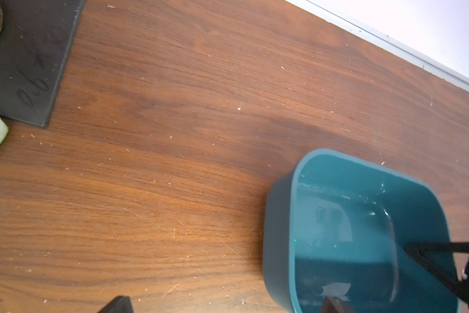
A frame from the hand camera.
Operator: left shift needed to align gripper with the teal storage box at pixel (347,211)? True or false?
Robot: false
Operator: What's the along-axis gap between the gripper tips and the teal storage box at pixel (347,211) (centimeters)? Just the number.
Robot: 18.1
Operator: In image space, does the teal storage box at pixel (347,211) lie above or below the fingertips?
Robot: above
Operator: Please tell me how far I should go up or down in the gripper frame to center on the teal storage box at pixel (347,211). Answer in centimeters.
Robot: down: 7.2
